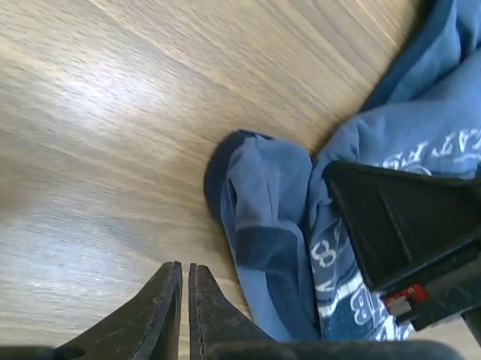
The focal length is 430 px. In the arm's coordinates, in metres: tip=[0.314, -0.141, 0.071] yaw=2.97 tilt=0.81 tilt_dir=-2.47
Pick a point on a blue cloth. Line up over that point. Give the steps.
Blue cloth: pixel (452, 109)
Going straight down, the gripper lands at: (113, 227)
Offset right in the image: about 0.217 m
Offset up in the image: about 0.047 m
Image right, in the arm's axes = (cos(yaw), sin(yaw)) = (cos(2.97), sin(2.97)) = (-0.985, 0.171)
Image up, in the arm's axes = (-sin(yaw), cos(yaw)) = (-0.171, -0.985)
Move = offset right * image right + offset up * image up = 0.217 * (-0.985, 0.171) + 0.047 * (-0.171, -0.985) = (-0.222, -0.009) m
Goal = tip + move = (0.314, -0.141) + (-0.222, -0.009) = (0.092, -0.150) m
Length of the move = sqrt((-0.222)^2 + (-0.009)^2) = 0.222 m
Lined up already (within 0.02 m)? 0.222 >= 0.02, so no
